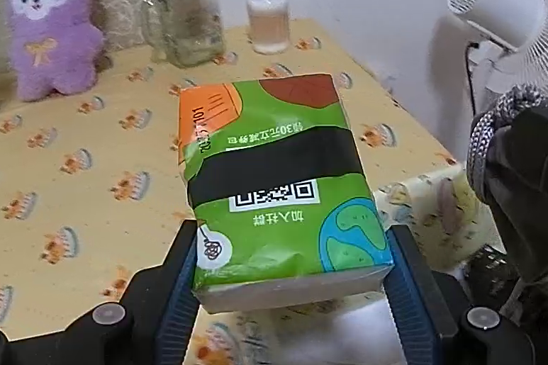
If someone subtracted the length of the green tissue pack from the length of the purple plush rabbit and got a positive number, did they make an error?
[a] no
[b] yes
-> a
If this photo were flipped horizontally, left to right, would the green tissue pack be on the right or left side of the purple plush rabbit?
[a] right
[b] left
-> b
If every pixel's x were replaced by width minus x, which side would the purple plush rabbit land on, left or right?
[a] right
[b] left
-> a
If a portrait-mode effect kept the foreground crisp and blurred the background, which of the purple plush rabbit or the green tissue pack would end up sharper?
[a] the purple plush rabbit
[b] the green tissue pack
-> b
